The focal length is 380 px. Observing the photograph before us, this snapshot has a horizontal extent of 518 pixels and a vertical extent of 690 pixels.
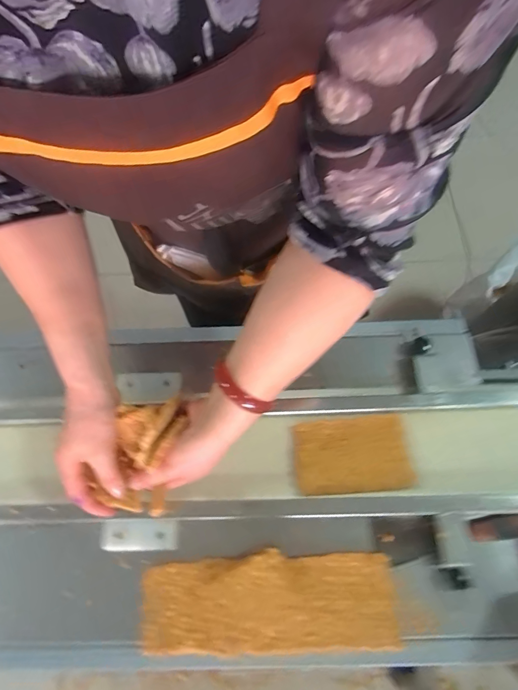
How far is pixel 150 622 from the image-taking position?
39.9 centimetres

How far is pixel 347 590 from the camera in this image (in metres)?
0.40

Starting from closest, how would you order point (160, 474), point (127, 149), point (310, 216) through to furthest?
point (127, 149)
point (310, 216)
point (160, 474)

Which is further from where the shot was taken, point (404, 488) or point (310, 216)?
point (404, 488)

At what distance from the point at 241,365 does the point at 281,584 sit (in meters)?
0.24

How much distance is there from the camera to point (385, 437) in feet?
1.51

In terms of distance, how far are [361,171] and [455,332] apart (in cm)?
37.3

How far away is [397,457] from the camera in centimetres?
45.1

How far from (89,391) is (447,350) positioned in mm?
432

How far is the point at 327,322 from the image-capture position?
0.30 m

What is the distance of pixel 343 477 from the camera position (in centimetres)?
44.7

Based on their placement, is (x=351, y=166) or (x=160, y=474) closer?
(x=351, y=166)

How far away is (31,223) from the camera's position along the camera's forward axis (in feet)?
1.15

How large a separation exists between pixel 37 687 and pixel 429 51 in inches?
55.71

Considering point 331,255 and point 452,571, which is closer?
point 331,255

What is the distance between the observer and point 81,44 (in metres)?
0.17

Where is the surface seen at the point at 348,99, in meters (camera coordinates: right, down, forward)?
(0.043, -0.116, 0.179)

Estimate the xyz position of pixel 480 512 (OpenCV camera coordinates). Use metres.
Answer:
(0.249, 0.189, 0.425)

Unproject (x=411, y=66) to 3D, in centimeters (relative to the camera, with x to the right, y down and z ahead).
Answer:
(6.5, -11.8, 16.0)

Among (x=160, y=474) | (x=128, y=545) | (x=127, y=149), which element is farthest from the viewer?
(x=128, y=545)

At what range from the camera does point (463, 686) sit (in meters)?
0.90

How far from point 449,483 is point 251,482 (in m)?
0.23

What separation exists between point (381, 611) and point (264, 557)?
13.1 cm
